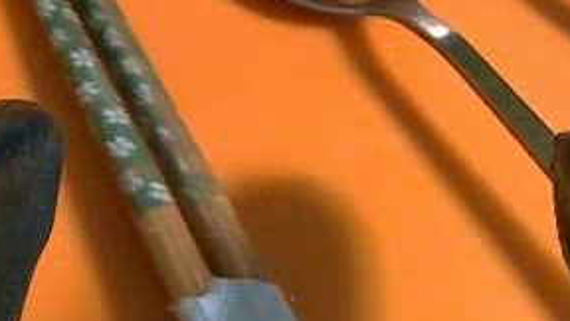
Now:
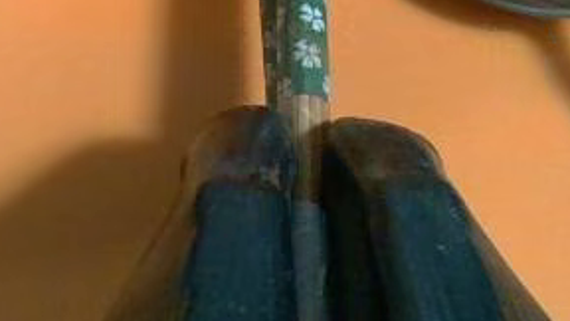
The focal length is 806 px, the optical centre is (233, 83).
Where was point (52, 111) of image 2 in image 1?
out of view
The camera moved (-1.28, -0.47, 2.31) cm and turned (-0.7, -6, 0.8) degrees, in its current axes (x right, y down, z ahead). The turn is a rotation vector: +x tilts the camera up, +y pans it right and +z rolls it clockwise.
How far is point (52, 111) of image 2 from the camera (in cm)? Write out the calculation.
Match in image 1: out of view, so can't triangulate
Depth ~ 11.4 cm
